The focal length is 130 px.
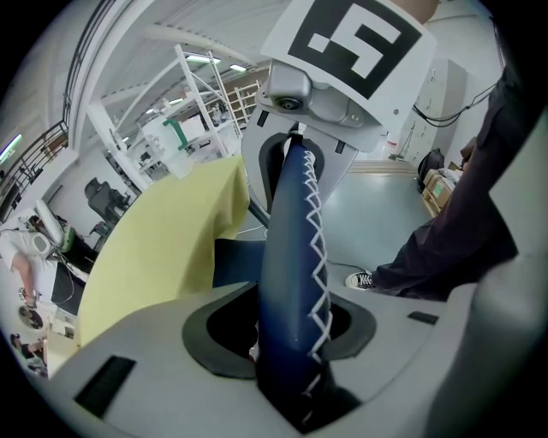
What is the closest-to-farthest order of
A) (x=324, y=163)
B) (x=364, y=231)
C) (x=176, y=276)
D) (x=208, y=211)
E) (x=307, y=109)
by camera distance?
(x=307, y=109) < (x=324, y=163) < (x=176, y=276) < (x=208, y=211) < (x=364, y=231)

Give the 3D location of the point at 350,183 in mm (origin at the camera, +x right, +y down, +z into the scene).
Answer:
(793, -351, 1251)

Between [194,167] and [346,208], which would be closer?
[194,167]

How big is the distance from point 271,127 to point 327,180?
0.074 metres

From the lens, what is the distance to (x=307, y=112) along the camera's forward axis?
0.089 meters

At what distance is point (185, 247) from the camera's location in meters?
0.187

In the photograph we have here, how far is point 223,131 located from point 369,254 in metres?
2.022

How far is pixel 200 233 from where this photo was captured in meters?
0.204

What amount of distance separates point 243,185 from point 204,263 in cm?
24.6

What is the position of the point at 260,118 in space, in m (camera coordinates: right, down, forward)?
(-0.014, -0.089, 0.100)

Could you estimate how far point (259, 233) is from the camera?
1128mm

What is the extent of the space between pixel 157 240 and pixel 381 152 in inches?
121.29

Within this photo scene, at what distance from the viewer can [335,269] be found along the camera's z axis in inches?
30.55

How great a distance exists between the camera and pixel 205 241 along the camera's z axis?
0.211 meters

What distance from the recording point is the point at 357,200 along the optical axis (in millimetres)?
1083

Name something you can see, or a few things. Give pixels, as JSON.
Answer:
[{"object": "blue backrest", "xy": [287, 257]}]

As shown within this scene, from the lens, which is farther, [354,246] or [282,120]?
[354,246]

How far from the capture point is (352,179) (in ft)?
4.225
